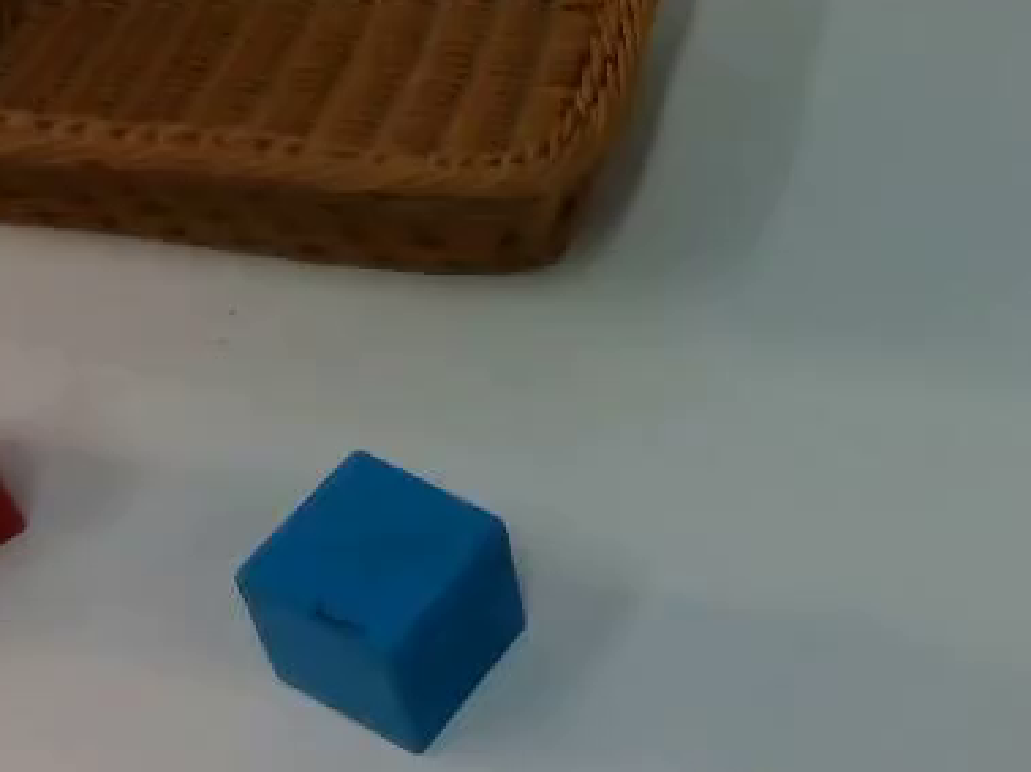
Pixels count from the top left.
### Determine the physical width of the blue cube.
6.8 cm.

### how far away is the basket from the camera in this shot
63.2 cm.

